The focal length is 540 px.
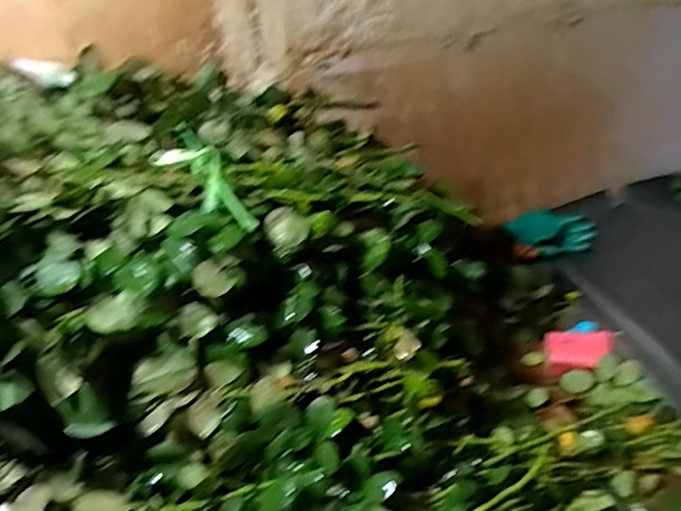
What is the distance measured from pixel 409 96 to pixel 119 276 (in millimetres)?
630

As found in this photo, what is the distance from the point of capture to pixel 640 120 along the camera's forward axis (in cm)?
122.0

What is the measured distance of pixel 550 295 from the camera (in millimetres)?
1102

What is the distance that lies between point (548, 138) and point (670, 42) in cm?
34.0

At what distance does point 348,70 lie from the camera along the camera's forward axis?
3.170ft

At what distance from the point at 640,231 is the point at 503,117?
1.343 ft

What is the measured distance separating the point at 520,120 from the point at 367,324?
616 mm

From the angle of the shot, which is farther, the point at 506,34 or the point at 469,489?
the point at 506,34

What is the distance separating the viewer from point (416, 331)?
78.5 cm

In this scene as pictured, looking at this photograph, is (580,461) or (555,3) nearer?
(580,461)

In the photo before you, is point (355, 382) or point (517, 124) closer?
point (355, 382)

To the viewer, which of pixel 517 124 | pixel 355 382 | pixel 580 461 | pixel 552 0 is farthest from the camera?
pixel 517 124

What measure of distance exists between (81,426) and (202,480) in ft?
0.48

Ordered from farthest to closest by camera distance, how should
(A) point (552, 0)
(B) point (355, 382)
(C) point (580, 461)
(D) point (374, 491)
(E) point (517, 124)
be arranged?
(E) point (517, 124), (A) point (552, 0), (C) point (580, 461), (B) point (355, 382), (D) point (374, 491)

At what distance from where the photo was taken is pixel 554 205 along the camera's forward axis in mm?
1240

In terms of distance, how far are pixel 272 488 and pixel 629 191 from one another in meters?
1.05

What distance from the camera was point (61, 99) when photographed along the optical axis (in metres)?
0.86

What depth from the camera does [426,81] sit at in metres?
1.01

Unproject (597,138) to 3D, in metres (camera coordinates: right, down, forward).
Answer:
(0.586, -0.267, 1.204)

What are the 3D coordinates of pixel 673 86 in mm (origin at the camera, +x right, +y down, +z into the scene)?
(768, -390, 1207)

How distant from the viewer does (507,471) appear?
689 mm

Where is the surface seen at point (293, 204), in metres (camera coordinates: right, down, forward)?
(-0.060, -0.066, 0.710)

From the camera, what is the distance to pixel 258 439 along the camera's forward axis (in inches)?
26.26
